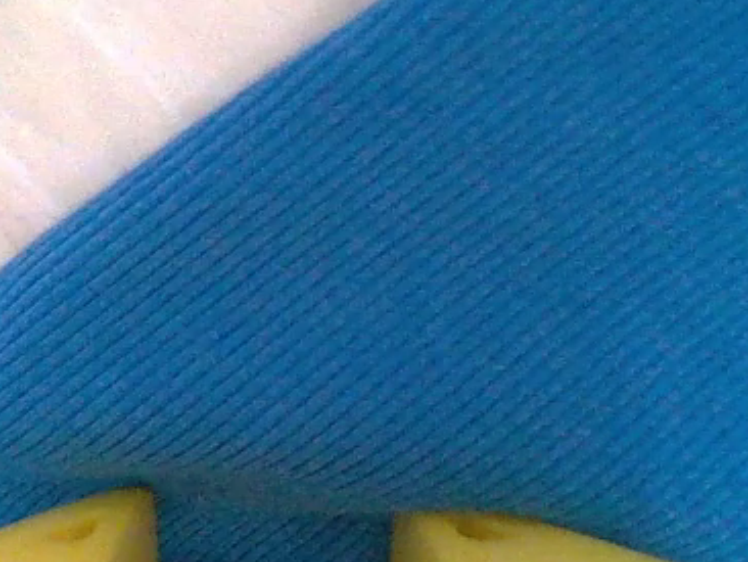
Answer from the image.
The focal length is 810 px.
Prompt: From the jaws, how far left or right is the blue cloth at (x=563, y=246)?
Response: right: 3 cm

